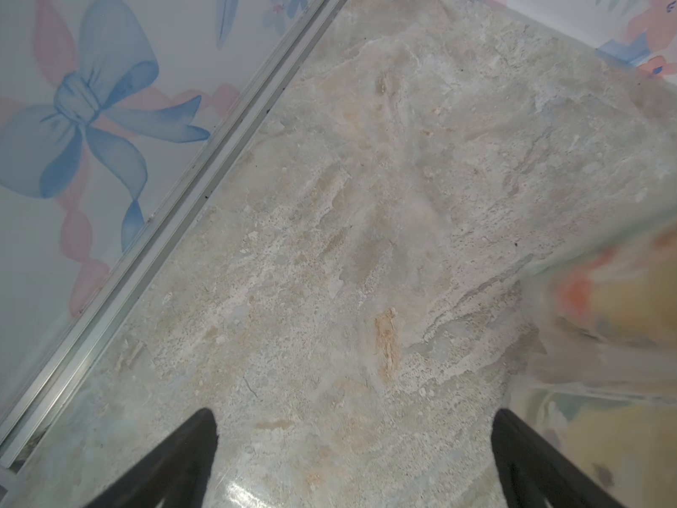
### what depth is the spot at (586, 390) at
around 15.6 centimeters

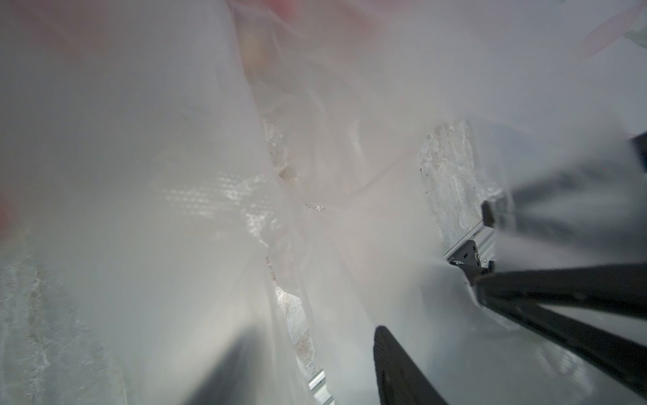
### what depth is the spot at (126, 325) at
around 21.8 centimeters

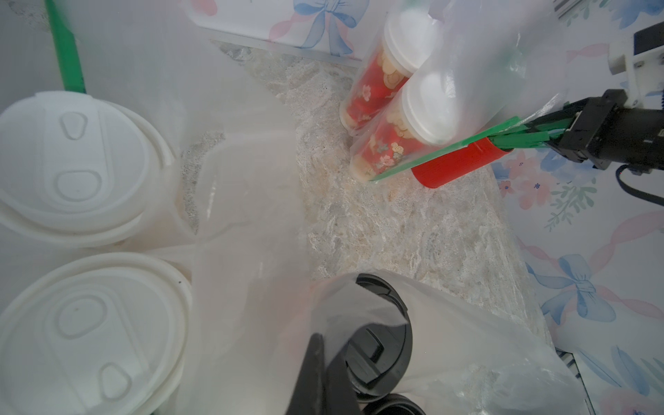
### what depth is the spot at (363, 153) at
around 38.7 centimeters

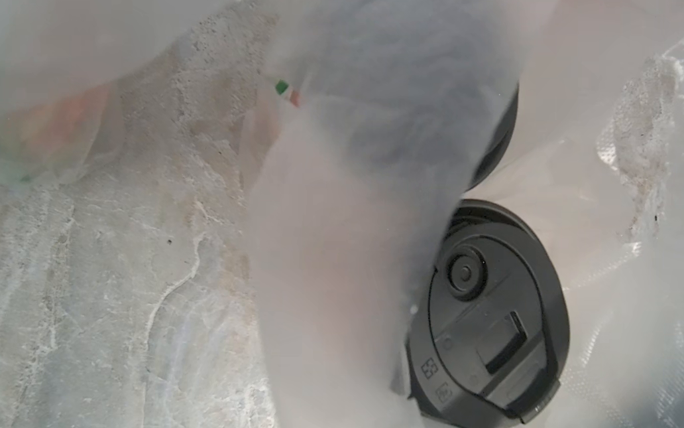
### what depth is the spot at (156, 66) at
around 30.6 centimeters

